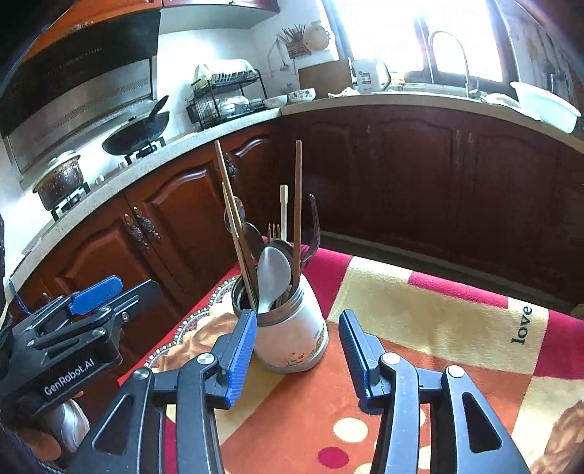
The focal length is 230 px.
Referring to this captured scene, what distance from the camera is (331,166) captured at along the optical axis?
975 millimetres

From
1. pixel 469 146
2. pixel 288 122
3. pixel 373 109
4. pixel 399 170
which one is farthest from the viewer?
pixel 288 122

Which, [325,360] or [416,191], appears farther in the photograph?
[416,191]

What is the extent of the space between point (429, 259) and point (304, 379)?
37.91 inches

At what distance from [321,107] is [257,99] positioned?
61.8 cm

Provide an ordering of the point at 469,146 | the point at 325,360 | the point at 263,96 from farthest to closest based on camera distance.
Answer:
1. the point at 263,96
2. the point at 469,146
3. the point at 325,360

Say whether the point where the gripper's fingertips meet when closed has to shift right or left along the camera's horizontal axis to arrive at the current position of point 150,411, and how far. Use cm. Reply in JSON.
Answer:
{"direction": "left", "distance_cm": 4.9}

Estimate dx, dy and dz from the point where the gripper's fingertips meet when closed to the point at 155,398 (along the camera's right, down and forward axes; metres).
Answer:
(-0.052, 0.015, -0.070)

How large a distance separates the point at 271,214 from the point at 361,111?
64.3 centimetres

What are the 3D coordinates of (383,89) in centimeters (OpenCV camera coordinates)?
(48.9, -92.6, 89.4)

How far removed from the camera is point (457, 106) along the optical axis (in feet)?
1.529

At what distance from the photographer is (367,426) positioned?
0.198 m

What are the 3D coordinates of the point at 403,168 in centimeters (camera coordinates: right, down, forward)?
(44.1, -36.2, 77.6)

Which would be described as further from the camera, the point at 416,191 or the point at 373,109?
the point at 416,191

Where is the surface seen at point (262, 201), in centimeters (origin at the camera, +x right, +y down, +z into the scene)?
(-14.5, -26.8, 102.6)

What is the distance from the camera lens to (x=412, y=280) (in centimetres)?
28.2

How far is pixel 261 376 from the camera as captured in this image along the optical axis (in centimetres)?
28.2

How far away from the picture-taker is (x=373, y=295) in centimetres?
30.5

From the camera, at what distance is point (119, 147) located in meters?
0.611

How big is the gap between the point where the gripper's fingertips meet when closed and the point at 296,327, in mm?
104

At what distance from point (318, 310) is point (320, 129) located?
0.886 m

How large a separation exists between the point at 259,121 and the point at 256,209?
15.99 inches

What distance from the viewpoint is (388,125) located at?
0.693 m

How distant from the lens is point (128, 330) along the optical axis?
0.624m

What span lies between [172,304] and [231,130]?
0.715 meters

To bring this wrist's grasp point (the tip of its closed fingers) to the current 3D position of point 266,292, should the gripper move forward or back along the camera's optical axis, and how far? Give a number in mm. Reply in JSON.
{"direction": "forward", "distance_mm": 117}

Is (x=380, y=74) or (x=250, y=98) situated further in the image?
(x=250, y=98)
